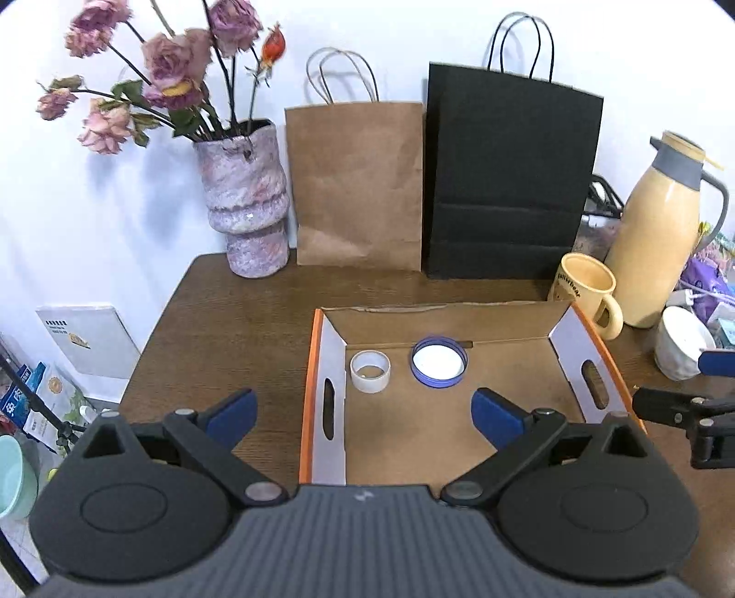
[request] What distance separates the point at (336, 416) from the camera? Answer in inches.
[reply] 13.2 in
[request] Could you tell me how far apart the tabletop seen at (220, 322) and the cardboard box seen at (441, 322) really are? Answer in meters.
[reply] 0.312 m
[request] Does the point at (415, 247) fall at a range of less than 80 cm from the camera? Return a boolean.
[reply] true
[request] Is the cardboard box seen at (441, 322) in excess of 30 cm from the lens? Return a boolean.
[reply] true
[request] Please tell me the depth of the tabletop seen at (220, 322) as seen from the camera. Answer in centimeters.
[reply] 47.3 cm
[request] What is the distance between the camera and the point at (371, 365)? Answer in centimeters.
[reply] 39.1 cm
